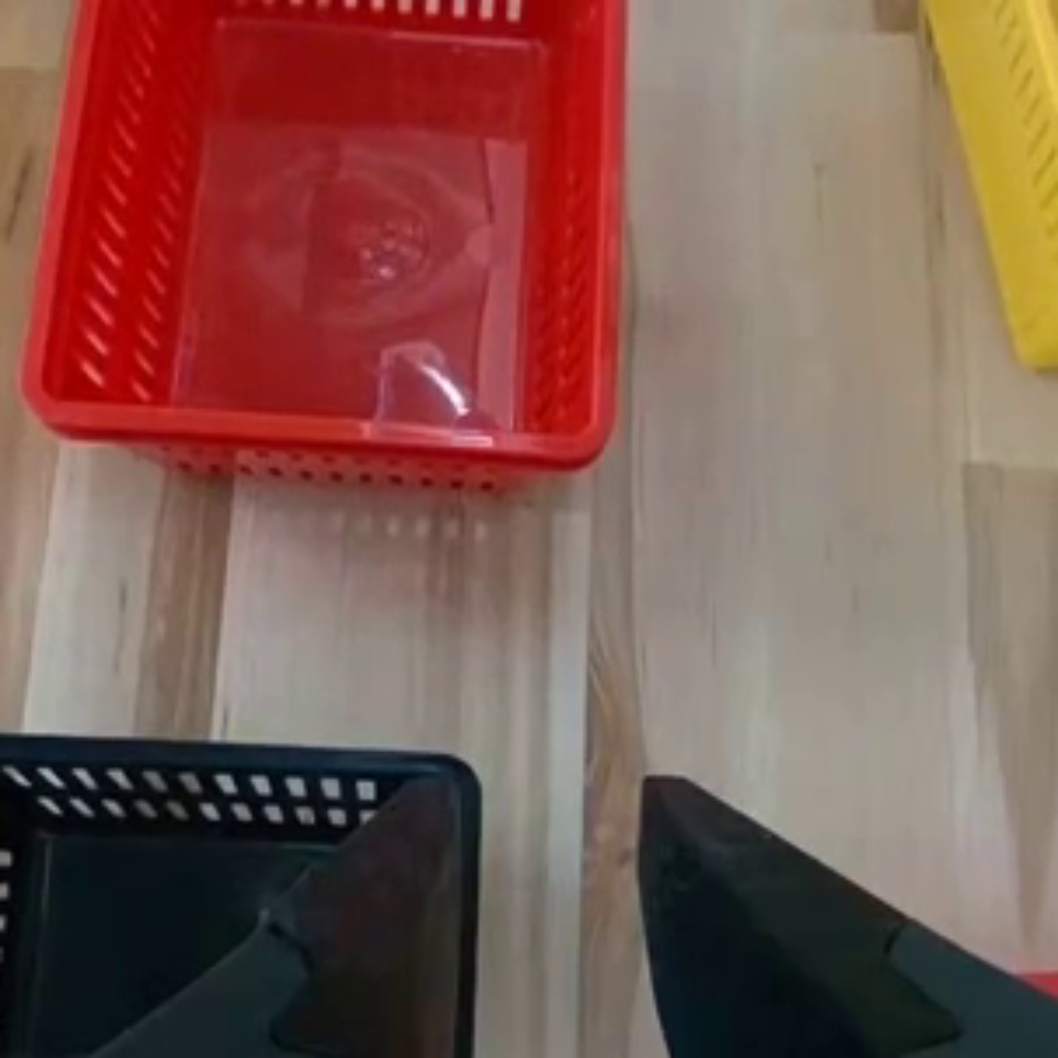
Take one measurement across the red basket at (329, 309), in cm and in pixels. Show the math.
Actual size ≈ 11.4 cm
Edge pixels: (45, 235), (618, 244)
Size in pixels = √((618 - 45)² + (244 - 235)²) = 573 px
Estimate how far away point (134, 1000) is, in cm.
25.4
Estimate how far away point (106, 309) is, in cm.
24.4
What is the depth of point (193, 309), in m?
0.289
